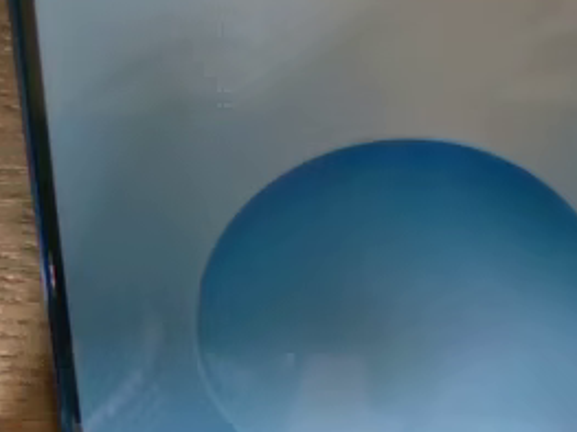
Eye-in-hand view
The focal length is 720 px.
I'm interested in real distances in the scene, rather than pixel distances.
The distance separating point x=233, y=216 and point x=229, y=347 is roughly 1.6 cm.
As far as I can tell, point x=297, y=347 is 8.3 cm from the camera.
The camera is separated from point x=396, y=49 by 7.0 cm.
